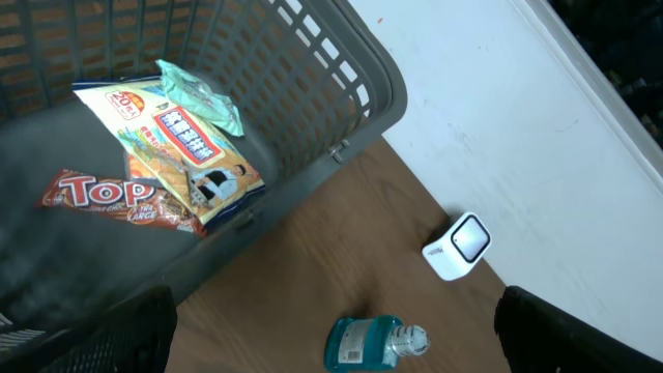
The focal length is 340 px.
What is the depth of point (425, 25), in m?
0.599
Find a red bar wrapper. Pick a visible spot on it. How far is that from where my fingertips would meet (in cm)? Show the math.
Where the fingertips would meet: at (330, 306), depth ~ 9.5 cm
Red bar wrapper: at (135, 202), depth ~ 39.9 cm
Ahead = object depth - fingertip depth = 39.9 - 9.5 = 30.4 cm
Right of the fingertips ~ -23.7 cm
Down from the fingertips ~ -1.5 cm
Distance = sqrt(ahead**2 + right**2 + down**2) = sqrt(30.4**2 + (-23.7)**2 + (-1.5)**2) = 38.6 cm
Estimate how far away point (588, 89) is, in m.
0.515
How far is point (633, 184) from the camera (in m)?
0.544
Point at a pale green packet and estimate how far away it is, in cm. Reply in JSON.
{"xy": [188, 91], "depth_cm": 44.0}
